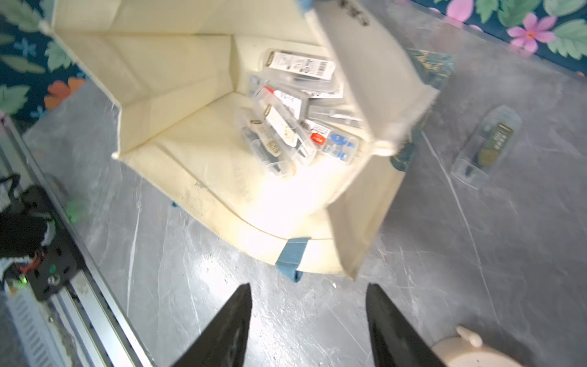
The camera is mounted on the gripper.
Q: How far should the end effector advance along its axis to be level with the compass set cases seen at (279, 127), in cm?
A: Approximately 23.7 centimeters.
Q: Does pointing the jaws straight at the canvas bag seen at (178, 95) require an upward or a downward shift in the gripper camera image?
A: Up.
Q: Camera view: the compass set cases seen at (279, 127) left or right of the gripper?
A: Left.
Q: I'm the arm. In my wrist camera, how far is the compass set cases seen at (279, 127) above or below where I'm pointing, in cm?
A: 1.8 centimeters up.
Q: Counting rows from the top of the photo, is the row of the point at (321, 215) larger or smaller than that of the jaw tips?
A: Smaller.
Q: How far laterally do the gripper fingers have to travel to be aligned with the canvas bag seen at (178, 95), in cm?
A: 13.9 centimeters to the left.
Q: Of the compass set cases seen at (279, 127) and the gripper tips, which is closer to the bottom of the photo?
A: The gripper tips.
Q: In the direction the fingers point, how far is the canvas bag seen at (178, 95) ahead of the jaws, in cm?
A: Approximately 18.0 centimeters.
